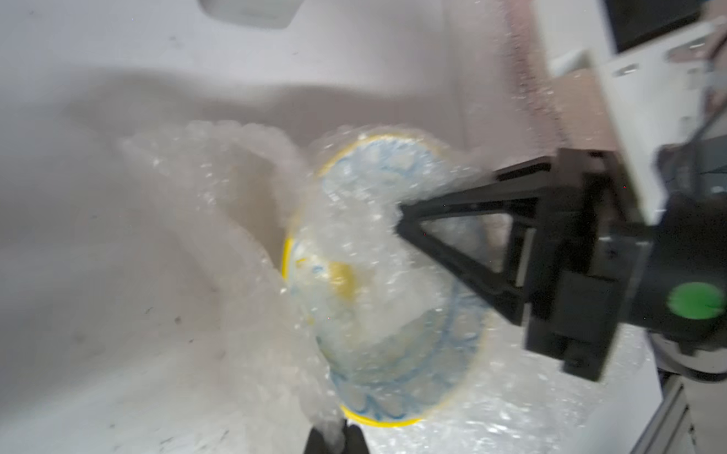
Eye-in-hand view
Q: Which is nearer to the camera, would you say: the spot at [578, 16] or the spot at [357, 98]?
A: Comparing the spot at [578, 16] and the spot at [357, 98], the smaller distance from the camera belongs to the spot at [578, 16].
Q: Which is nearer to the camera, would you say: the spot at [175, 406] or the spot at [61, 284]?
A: Comparing the spot at [175, 406] and the spot at [61, 284], the smaller distance from the camera belongs to the spot at [61, 284].
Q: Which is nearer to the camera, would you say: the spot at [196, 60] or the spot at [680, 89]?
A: Comparing the spot at [196, 60] and the spot at [680, 89], the smaller distance from the camera belongs to the spot at [680, 89].
